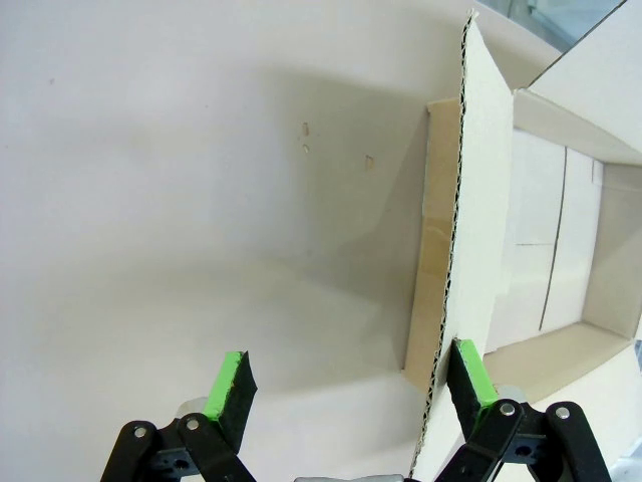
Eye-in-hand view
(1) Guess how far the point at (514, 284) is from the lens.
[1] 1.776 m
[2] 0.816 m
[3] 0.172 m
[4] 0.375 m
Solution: [4] 0.375 m
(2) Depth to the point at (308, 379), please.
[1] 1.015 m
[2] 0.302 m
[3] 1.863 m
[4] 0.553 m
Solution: [2] 0.302 m
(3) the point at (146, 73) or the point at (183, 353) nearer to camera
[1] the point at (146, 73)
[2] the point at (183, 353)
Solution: [1] the point at (146, 73)
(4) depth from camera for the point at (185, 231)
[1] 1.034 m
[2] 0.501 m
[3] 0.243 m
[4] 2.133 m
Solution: [3] 0.243 m
